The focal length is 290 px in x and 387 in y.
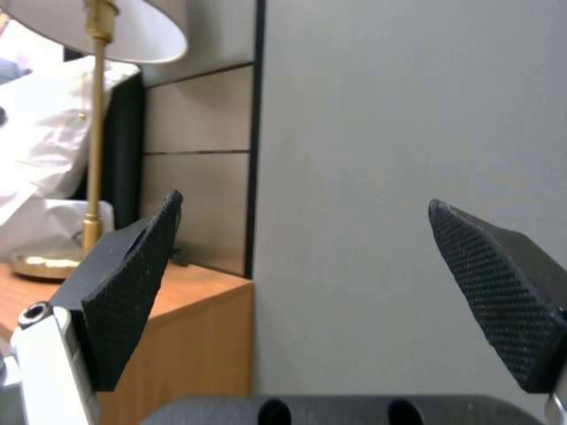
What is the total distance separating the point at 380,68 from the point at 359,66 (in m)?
0.03

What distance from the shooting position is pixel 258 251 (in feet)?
1.73

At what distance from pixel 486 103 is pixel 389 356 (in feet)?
0.90

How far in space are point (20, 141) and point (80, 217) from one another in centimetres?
15.9

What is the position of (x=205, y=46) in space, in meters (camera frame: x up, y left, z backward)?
(0.261, 0.166, -0.598)

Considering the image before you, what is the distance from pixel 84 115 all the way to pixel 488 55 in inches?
31.40

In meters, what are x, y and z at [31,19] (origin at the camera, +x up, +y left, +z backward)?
(0.267, 0.468, -0.525)

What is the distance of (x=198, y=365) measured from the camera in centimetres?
43.6

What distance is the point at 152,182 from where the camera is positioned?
2.308 ft

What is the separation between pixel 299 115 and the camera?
47.8cm

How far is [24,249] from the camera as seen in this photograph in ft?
1.83

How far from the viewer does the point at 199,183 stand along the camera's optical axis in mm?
610

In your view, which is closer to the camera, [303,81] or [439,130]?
[439,130]

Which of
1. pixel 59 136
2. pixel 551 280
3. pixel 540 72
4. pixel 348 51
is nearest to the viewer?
pixel 551 280

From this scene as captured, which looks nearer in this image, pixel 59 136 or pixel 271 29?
pixel 271 29

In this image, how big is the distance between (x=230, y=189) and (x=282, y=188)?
0.12m

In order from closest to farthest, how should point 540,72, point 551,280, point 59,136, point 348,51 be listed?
point 551,280 < point 540,72 < point 348,51 < point 59,136

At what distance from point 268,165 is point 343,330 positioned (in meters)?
0.24

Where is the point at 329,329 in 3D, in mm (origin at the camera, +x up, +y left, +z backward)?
(-138, -70, -451)

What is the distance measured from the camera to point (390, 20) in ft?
1.30

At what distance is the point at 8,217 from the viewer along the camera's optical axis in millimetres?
536

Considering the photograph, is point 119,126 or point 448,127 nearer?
point 448,127

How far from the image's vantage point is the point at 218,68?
1.902 ft
